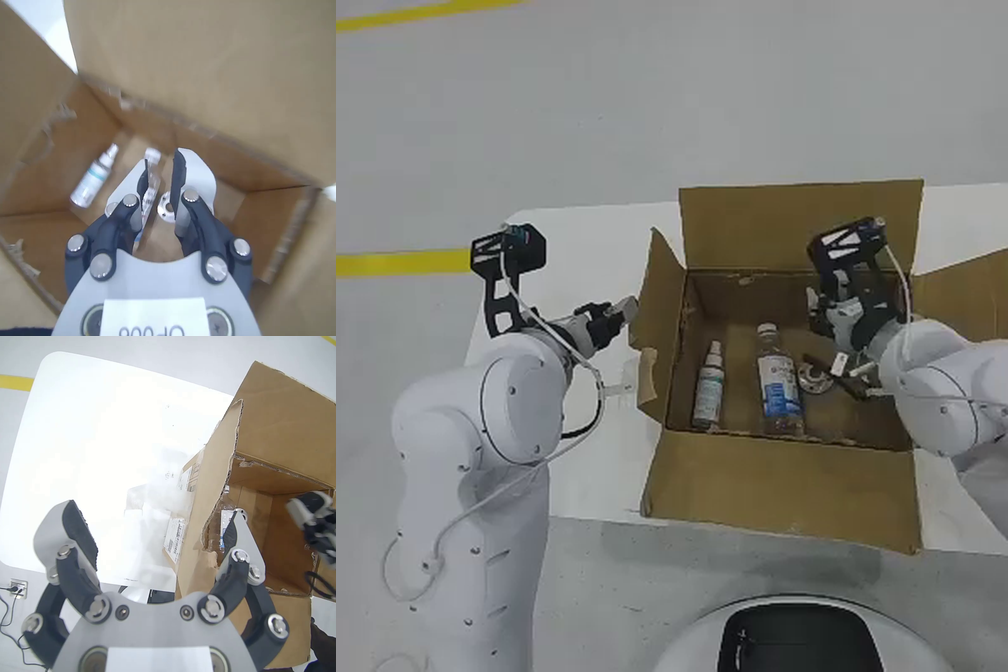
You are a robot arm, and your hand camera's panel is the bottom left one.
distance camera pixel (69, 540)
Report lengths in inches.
3 inches

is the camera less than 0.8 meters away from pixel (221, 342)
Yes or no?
no

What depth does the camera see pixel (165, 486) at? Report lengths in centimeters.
42 centimeters

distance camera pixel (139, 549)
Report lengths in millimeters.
401 millimeters

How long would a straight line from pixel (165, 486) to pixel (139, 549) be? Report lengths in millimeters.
180 millimeters

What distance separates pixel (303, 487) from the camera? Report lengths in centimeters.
35 centimeters

